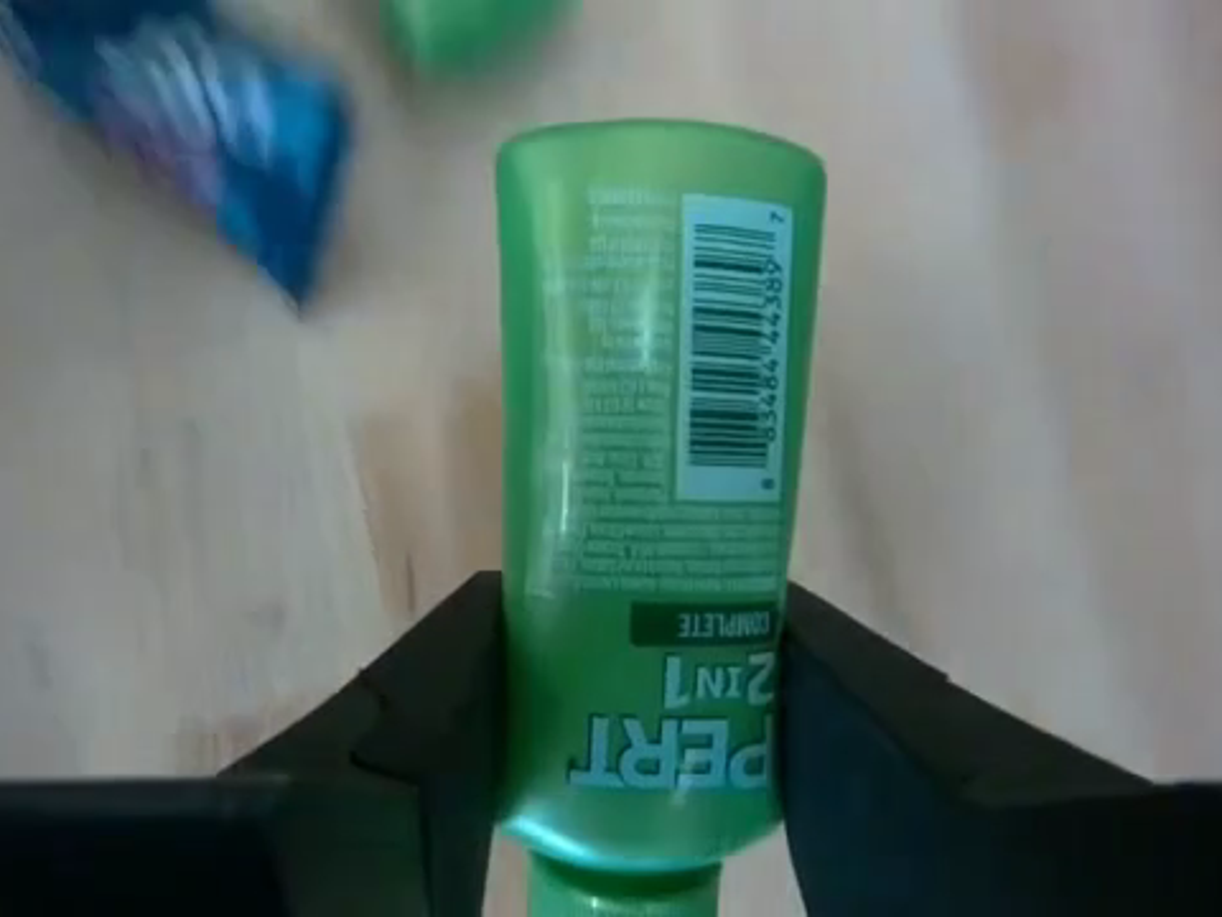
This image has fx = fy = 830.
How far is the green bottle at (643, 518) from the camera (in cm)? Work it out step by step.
True size ≈ 3.2 cm
Edges: (502, 518), (793, 518)
Size in the image = 793 - 502 = 291 px
Distance from the camera = focal length · true size / size in the image = 830 · 3.2 / 291 = 9.1 cm
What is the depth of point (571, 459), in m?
0.086
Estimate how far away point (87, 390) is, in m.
0.143
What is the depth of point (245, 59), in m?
0.115
